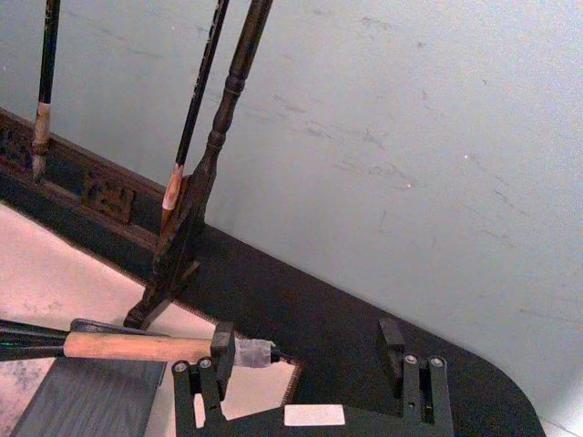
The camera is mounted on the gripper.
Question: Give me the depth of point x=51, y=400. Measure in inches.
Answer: 7 in.

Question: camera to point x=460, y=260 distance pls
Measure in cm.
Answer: 41 cm.

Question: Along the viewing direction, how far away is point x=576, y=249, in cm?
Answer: 37 cm.

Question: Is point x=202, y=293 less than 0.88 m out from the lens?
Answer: Yes.

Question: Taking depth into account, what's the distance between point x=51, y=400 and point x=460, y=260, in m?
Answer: 0.39 m.

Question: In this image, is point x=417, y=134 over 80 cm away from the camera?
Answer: No.

